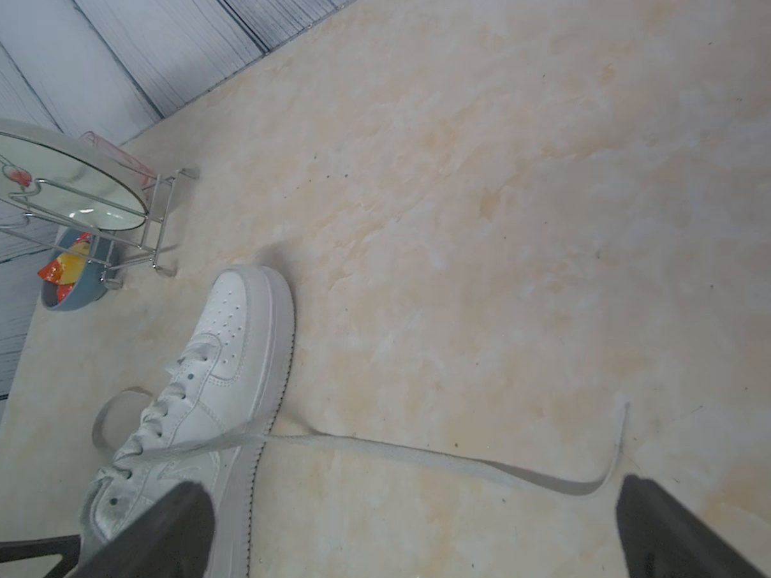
Operator: How far ahead along the tool axis is the shoe from the TCP?
Robot: about 16.7 centimeters
Operator: Does the end effector need a leftward or rightward shift to align with the shoe?
Robot: left
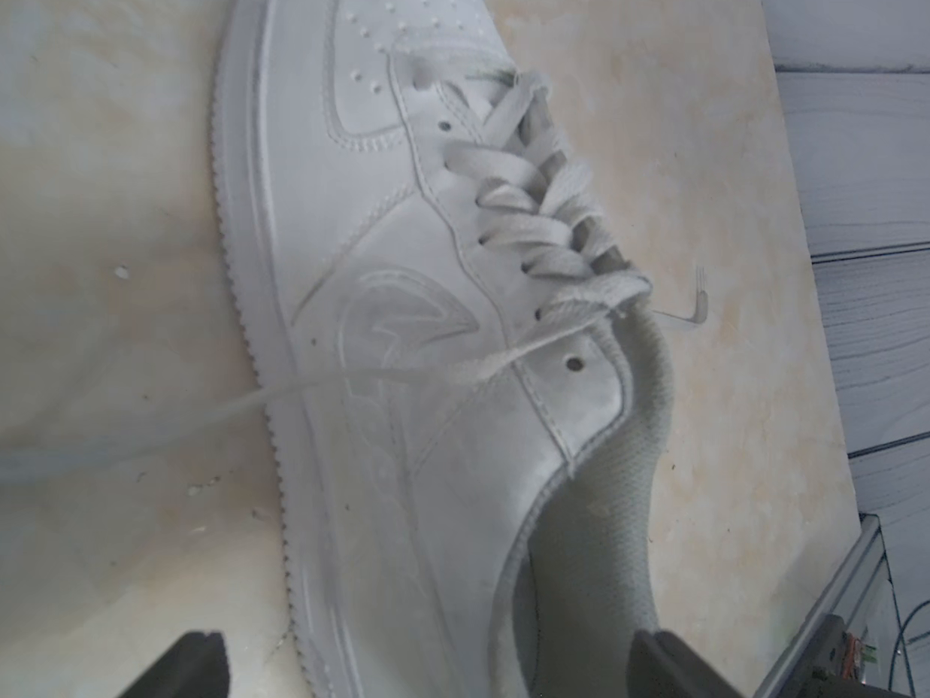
Operator: How far ahead along the tool axis is the shoe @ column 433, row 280 from the TCP?
Robot: about 6.4 centimeters
